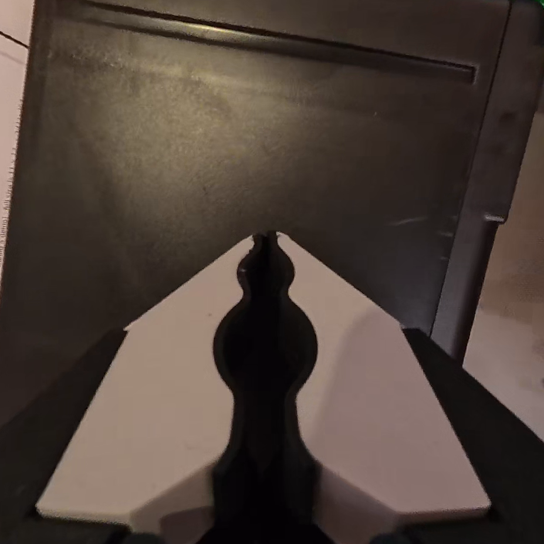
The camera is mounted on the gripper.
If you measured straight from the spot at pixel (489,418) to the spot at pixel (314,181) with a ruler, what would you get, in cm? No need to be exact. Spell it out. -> Nine centimetres
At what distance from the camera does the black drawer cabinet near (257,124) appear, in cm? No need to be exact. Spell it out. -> Fifteen centimetres
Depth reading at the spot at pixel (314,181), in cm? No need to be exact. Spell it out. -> Fifteen centimetres
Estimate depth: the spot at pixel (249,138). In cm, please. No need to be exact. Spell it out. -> Fifteen centimetres
